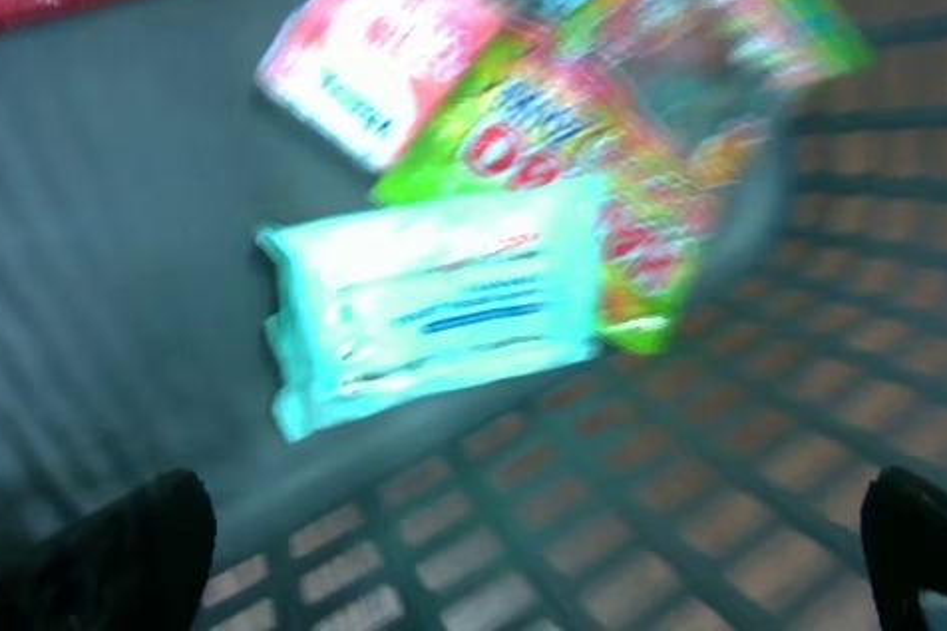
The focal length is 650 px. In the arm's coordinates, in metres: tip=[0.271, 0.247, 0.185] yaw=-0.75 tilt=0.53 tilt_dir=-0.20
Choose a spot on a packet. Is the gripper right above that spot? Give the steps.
Packet: at (438, 291)
Going straight down, the gripper lands at: (354, 302)
Gap right in the picture ≈ 0.030 m
Gap up in the picture ≈ 0.001 m
Picture right, in the arm's axes = (cos(yaw), sin(yaw)) = (cos(-0.75), sin(-0.75)) = (0.732, -0.682)
Picture up, in the arm's axes = (-sin(yaw), cos(yaw)) = (0.682, 0.732)
Move = gap right * picture right + gap up * picture up = 0.030 * (0.732, -0.682) + 0.001 * (0.682, 0.732) = (0.023, -0.020) m
New position = tip + move = (0.271, 0.247) + (0.023, -0.020) = (0.294, 0.227) m
Length of the move = sqrt(0.023^2 + (-0.020)^2) = 0.030 m
Lined up (within 0.02 m)? 0.030 >= 0.02, so no
